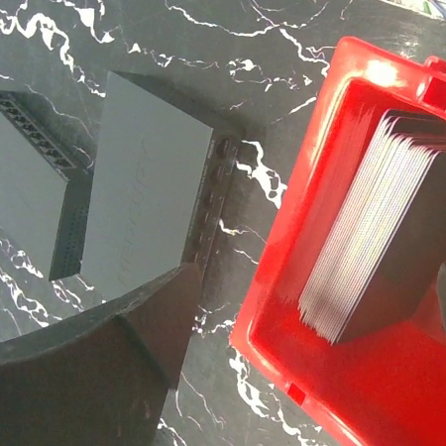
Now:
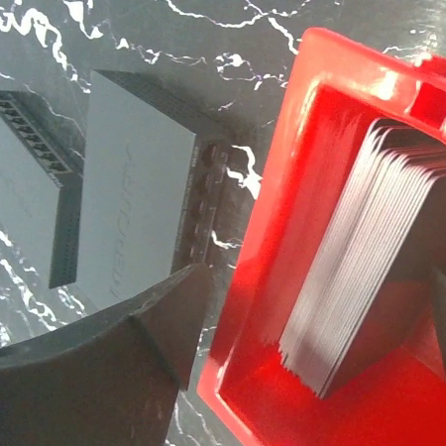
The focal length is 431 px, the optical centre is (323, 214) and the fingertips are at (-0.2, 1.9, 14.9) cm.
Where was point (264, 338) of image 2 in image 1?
[285, 297]
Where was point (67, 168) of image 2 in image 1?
[72, 164]
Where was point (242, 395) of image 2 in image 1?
[268, 341]
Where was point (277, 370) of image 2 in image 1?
[296, 323]
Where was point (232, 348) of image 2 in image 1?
[260, 306]
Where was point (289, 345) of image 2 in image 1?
[307, 304]
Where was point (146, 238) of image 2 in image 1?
[158, 225]
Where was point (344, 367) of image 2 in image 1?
[354, 320]
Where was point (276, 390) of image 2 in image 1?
[296, 337]
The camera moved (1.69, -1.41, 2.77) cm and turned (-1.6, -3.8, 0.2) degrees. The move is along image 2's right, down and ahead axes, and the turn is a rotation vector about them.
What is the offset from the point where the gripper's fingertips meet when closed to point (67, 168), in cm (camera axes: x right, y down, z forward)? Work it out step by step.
Same point in image 1: (72, 164)
Lens distortion: small
With the camera's turn undone = (72, 164) rotated by (1.6, 3.8, -0.2) degrees = (108, 155)
Shift in x = 108 - 67 = 41 px
Pixels from centre = 108 - 323 = -215 px
Depth = (focal length × move right - pixels from centre × move ahead) / shift = (431 × 1.69 - (-215) × 2.77) / 41 = (728.39 - (-595.55)) / 41 = 1323.94 / 41 = 32.3 cm
Right of the camera ≈ -19.4 cm
Down from the camera ≈ -3.4 cm
From the fingertips = (right, down, depth) - fingertips = (-19.4, -3.4, 32.3) - (-0.2, 1.9, 14.9) = (-19.2, -5.3, 17.4) cm
Between the fingers? no
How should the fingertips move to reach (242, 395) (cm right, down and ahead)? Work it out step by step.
Same point in image 1: (268, 341)
Lens distortion: small
With the camera's turn undone = (268, 341) rotated by (1.6, 3.8, -0.2) degrees = (298, 327)
Shift in y = 327 - 395 = -68 px
Pixels from centre = 327 - 214 = 113 px
Depth = (focal length × move down - pixels from centre × move ahead) / shift = (431 × (-1.41) - 113 × 2.77) / (-68) = (-607.71 - 313.01) / (-68) = -920.72 / (-68) = 13.5 cm
Right of the camera = (x - centre x) × depth / focal length = (242 - 323) × 13.5 / 431 = -2.5 cm
Down from the camera = (y - centre y) × depth / focal length = (395 - 214) × 13.5 / 431 = 5.7 cm
From the fingertips = (right, down, depth) - fingertips = (-2.5, 5.7, 13.5) - (-0.2, 1.9, 14.9) = (-2.3, 3.8, -1.4) cm
Between the fingers? maybe
